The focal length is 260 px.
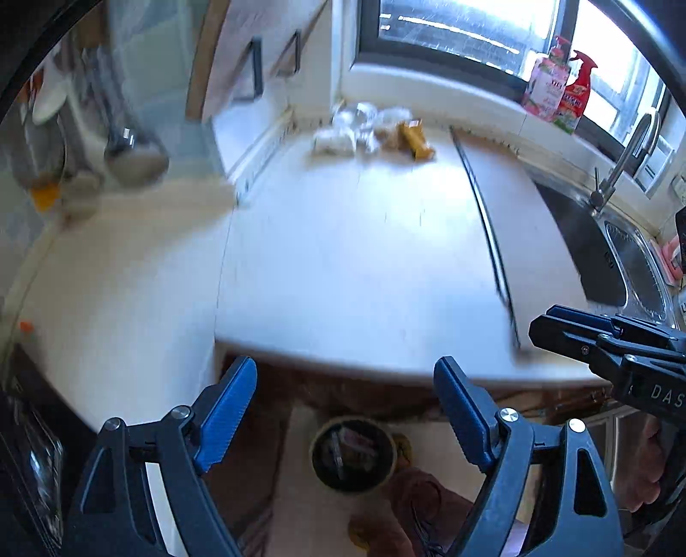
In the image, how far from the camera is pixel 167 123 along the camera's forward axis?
8.64 inches

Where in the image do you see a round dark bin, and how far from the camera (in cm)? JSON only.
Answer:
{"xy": [352, 455], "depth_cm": 69.5}

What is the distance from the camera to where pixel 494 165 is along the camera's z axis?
415 millimetres

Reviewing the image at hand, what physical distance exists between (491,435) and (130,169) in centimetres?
43.3

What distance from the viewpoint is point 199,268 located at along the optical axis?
27.6cm

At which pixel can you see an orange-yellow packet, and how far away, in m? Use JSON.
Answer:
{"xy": [415, 138], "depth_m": 0.381}

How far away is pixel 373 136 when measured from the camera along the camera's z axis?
0.392m

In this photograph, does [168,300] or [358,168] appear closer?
[168,300]

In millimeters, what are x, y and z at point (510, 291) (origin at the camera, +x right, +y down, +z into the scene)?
(197, 1, 264)

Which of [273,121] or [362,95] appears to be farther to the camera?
[362,95]

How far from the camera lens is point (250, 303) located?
0.256 m

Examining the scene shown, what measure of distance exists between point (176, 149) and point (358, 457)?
85.5cm

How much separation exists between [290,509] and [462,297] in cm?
90.5

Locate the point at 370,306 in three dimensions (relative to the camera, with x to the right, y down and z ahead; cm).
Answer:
(2.8, 1.5, 26.0)

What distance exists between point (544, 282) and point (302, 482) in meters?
0.901

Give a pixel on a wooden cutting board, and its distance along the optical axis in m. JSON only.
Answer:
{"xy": [510, 222], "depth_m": 0.327}

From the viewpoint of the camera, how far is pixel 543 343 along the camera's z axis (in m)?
0.120

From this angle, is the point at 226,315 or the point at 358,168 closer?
the point at 226,315

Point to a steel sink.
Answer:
[618,252]

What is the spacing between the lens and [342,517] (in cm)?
66.9

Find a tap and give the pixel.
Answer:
(630,150)

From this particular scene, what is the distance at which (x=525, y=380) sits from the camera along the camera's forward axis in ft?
0.738
